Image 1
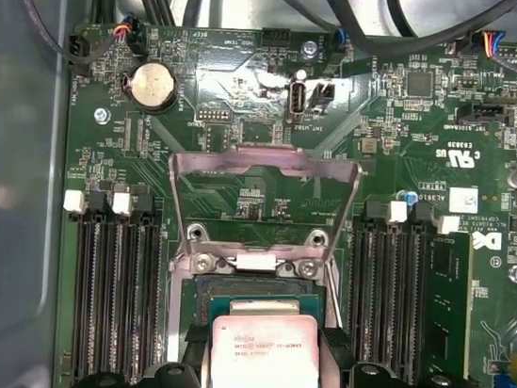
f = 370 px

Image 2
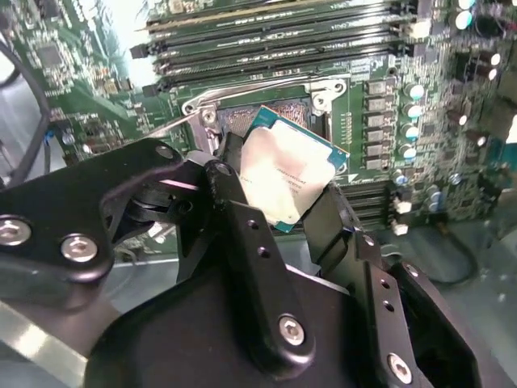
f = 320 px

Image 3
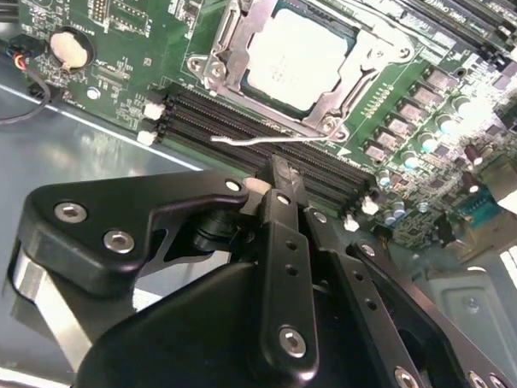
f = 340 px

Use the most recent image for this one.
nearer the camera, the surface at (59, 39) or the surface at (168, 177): the surface at (168, 177)
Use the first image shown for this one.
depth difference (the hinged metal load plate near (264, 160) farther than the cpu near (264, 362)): 0.03 m
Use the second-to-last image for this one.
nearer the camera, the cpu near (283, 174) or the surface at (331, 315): the surface at (331, 315)
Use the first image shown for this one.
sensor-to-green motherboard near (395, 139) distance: 0.18 m
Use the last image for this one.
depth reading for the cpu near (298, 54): 0.17 m
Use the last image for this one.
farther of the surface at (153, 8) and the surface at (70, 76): the surface at (70, 76)
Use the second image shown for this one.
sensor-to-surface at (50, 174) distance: 0.07 m
